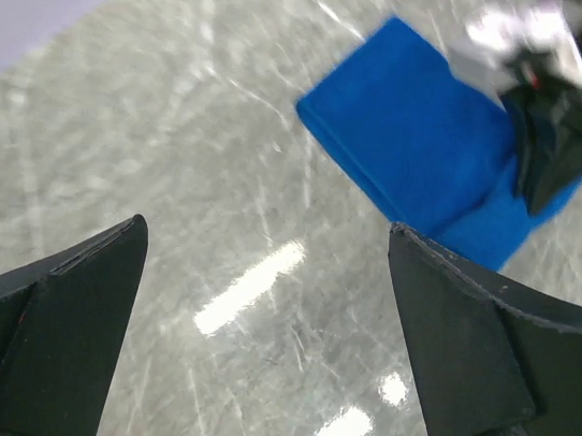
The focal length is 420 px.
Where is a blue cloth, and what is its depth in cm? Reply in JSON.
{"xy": [421, 141], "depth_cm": 41.2}
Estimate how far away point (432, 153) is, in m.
0.409
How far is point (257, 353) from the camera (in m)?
0.383
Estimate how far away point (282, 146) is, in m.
0.427
